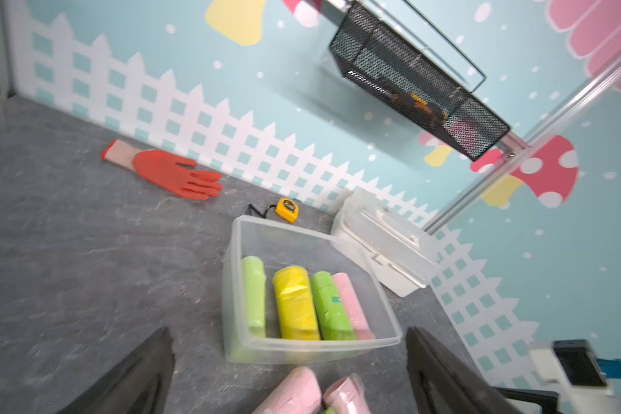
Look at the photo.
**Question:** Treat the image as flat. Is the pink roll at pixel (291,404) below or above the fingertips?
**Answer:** below

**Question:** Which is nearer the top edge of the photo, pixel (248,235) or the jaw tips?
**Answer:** pixel (248,235)

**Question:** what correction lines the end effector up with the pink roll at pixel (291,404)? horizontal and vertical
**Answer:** right 6 mm, down 241 mm

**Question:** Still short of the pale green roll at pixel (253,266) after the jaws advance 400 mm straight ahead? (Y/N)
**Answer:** N

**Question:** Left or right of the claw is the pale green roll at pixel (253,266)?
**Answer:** left

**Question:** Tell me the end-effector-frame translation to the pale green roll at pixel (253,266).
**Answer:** left 55 mm, down 172 mm, forward 253 mm

